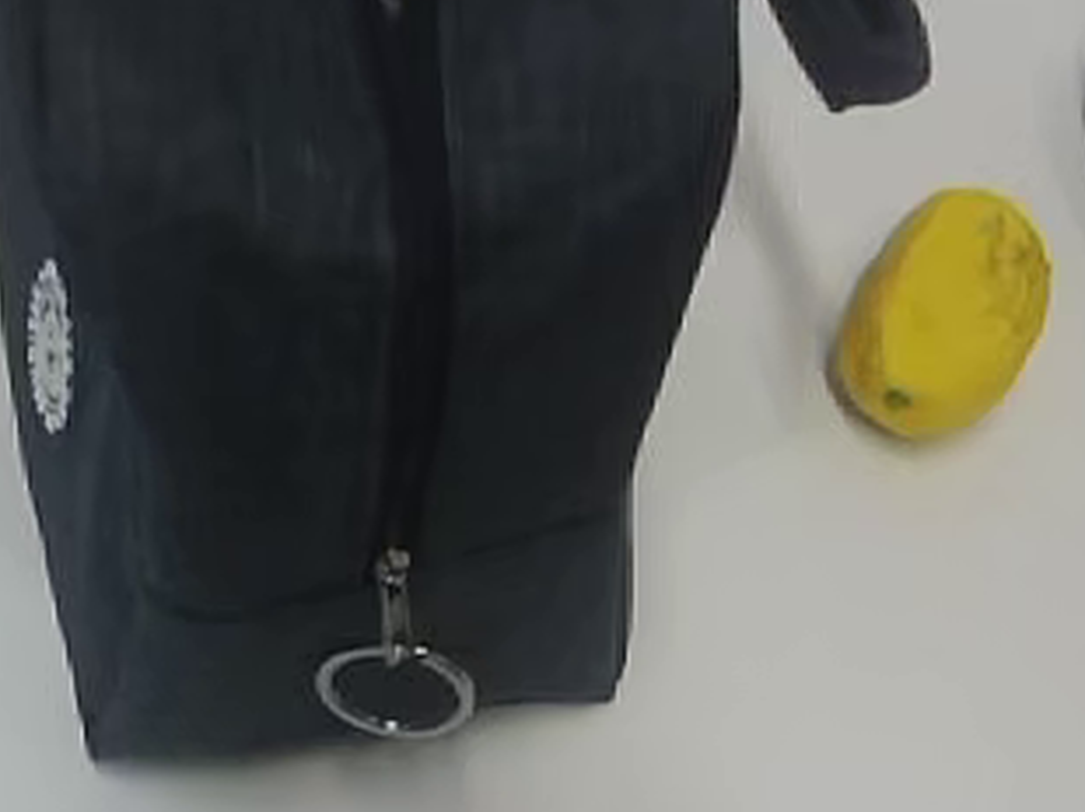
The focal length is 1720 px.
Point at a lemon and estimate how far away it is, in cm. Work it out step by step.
Location: (950, 309)
Opposite edges: (884, 428), (1009, 202)
Apparent span = √((1009 - 884)² + (428 - 202)²) = 258 px
Actual span ≈ 7.0 cm
Distance = focal length · actual span / apparent span = 1720 · 7.0 / 258 = 46.7 cm
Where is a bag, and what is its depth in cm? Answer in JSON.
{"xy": [362, 152], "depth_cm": 27.1}
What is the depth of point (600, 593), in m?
0.382
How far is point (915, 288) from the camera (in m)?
0.462
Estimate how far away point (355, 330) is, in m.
0.280
